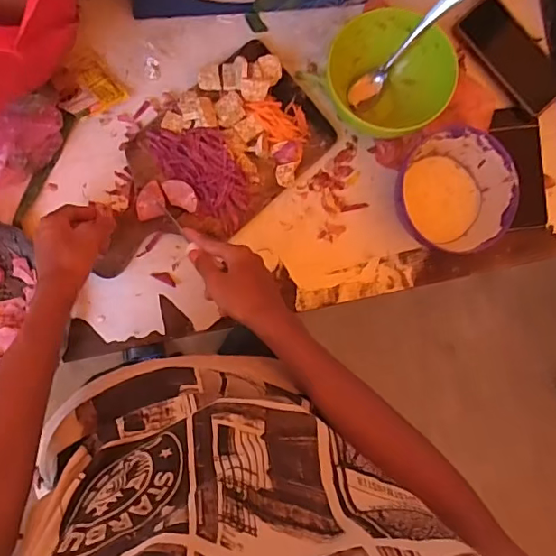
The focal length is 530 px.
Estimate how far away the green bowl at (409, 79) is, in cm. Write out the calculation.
Opposite edges: (326, 72), (458, 72)
Physical size ~ 16.5 cm
Size in the image = 458 - 326 = 132 px
Depth = focal length * physical size / size in the image = 530 * 16.5 / 132 = 66.2 cm
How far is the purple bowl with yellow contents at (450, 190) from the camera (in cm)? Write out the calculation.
Opposite edges: (457, 127), (457, 254)
Physical size ~ 16.4 cm
Size in the image = 254 - 127 = 127 px
Depth = focal length * physical size / size in the image = 530 * 16.4 / 127 = 68.4 cm
